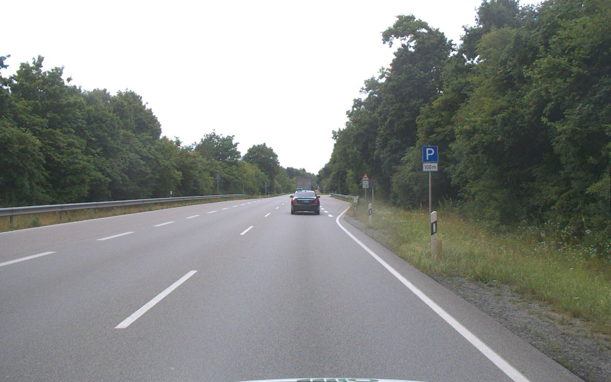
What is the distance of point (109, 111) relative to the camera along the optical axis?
37980 mm

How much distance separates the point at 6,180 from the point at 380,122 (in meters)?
32.4

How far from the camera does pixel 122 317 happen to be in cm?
605

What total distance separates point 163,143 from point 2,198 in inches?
1032

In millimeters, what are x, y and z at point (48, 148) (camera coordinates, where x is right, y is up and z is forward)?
(-15016, 2169, 29476)

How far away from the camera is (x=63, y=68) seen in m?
34.4

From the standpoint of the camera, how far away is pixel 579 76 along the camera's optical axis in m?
15.6

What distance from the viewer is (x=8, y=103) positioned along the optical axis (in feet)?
88.6

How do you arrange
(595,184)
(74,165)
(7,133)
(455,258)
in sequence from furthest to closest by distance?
(74,165), (7,133), (595,184), (455,258)

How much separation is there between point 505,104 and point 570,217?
229 inches

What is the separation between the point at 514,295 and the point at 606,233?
22.2 ft

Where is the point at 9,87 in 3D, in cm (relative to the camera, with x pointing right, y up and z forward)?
(-1884, 600, 3217)

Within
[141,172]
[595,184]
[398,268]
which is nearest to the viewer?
[398,268]

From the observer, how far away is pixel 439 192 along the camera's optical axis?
3585 centimetres

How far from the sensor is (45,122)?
29.8 m

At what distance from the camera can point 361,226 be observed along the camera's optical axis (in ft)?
74.3

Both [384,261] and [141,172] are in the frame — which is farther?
[141,172]

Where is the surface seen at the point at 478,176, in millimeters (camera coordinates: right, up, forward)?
(8407, 529, 25698)

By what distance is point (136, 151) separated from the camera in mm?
43355

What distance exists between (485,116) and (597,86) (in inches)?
213

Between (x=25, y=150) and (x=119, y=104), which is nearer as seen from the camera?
(x=25, y=150)

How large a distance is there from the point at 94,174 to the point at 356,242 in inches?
919
